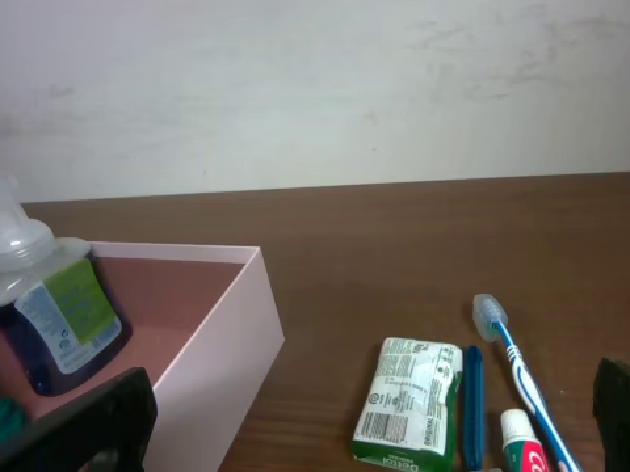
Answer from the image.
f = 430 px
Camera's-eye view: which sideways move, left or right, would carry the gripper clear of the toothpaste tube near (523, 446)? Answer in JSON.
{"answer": "left"}
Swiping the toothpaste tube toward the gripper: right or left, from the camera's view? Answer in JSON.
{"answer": "left"}
